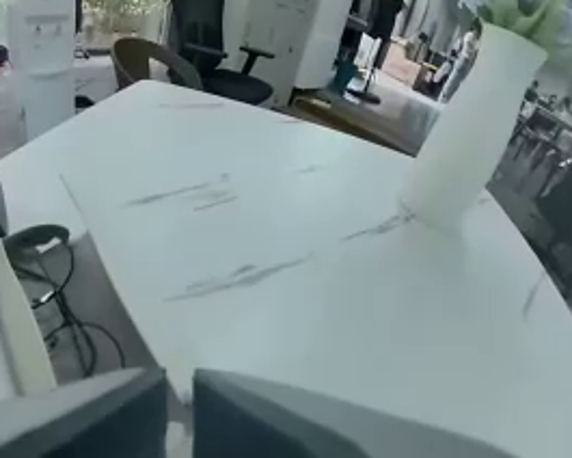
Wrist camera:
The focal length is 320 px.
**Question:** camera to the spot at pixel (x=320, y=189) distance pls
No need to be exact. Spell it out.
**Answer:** Sixteen inches

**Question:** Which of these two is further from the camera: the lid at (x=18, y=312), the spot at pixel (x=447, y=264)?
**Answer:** The spot at pixel (x=447, y=264)

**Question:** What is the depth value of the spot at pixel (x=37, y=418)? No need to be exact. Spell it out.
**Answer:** Two inches

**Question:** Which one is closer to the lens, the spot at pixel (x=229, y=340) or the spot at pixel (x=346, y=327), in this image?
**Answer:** The spot at pixel (x=229, y=340)

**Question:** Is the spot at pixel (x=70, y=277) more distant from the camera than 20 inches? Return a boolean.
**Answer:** False

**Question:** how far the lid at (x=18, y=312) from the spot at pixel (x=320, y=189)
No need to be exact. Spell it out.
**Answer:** Thirteen inches

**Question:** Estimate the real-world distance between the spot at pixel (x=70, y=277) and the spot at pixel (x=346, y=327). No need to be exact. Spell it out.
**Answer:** Eight inches

